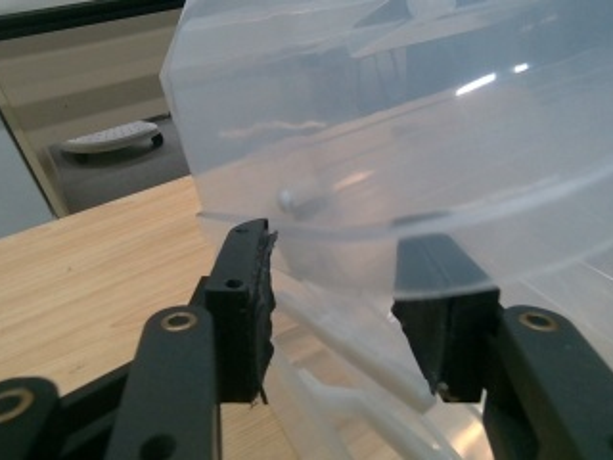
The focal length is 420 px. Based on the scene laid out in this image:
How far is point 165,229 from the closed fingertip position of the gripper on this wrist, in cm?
32.5

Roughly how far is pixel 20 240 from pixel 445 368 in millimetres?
446

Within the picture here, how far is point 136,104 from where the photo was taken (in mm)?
1302

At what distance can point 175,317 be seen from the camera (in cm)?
7.0

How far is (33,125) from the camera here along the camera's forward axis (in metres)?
1.177

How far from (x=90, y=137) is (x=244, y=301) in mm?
1901

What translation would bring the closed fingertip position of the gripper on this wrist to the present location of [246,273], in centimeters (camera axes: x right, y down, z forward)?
(-1.8, 0.1, -3.1)

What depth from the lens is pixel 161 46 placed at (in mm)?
1260

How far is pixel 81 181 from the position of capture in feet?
5.433

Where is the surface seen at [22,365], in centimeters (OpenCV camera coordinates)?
(-20.2, 9.6, 28.6)

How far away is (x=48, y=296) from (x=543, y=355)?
373 millimetres

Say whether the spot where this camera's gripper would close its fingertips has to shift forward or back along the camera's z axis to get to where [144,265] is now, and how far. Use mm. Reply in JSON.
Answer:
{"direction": "forward", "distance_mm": 250}

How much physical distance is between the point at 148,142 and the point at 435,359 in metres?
1.989

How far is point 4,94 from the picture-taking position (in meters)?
1.100

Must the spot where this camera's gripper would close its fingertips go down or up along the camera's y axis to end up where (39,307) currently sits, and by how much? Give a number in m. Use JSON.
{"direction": "down", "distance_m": 0.056}

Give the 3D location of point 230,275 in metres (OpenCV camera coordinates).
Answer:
(-0.015, 0.009, 0.081)

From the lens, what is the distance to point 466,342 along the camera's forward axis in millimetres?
79

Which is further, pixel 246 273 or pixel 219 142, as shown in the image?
pixel 219 142

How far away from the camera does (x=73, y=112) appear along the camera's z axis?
1218mm

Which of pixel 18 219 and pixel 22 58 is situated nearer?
pixel 22 58

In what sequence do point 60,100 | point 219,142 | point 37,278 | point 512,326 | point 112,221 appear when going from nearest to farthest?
point 512,326 → point 219,142 → point 37,278 → point 112,221 → point 60,100

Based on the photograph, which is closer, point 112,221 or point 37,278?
point 37,278

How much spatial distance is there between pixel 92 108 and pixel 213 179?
1.252 m

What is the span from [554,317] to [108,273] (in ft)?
1.172

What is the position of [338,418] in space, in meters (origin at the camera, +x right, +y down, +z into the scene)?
(0.019, 0.112, 0.246)

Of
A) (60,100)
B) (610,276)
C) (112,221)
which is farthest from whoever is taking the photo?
(60,100)

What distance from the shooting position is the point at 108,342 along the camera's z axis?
0.981 ft
